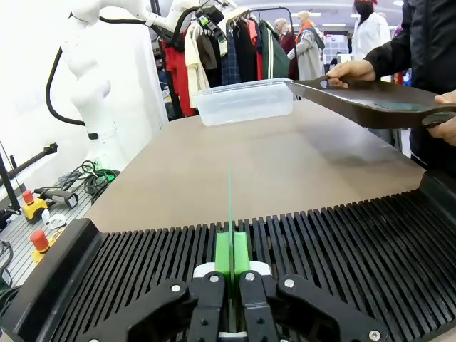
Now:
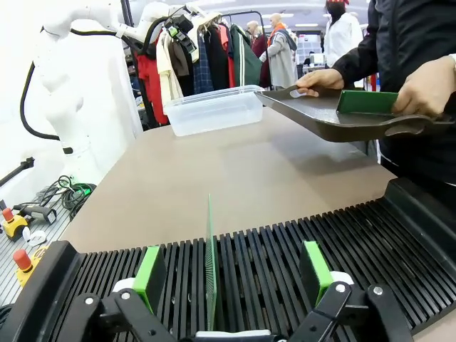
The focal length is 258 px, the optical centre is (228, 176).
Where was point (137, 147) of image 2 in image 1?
[165, 135]
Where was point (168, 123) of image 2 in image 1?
[196, 114]
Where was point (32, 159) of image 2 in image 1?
[55, 145]
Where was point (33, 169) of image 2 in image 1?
[56, 155]
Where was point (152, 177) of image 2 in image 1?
[180, 163]
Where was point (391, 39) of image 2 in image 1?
[424, 33]
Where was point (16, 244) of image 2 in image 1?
[34, 226]
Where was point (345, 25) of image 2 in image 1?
[374, 24]
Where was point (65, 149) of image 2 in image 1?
[90, 135]
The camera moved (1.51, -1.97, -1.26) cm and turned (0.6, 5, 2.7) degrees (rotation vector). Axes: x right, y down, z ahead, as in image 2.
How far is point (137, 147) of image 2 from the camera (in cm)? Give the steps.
Match in image 1: (165, 135)
Lens distortion: small
With the camera's turn undone = (165, 135) rotated by (-0.6, -5, -2.7) degrees = (139, 140)
Shift in y = 140 - 147 = -7 px, too small to triangulate
Depth by eye ≈ 79.6 cm
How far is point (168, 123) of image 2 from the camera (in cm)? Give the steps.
Match in image 1: (196, 114)
Lens distortion: small
With the camera's turn undone = (196, 114) rotated by (-0.6, -5, -2.7) degrees = (170, 118)
Shift in y = 118 - 123 = -5 px, too small to triangulate
Depth by eye ≈ 212.5 cm
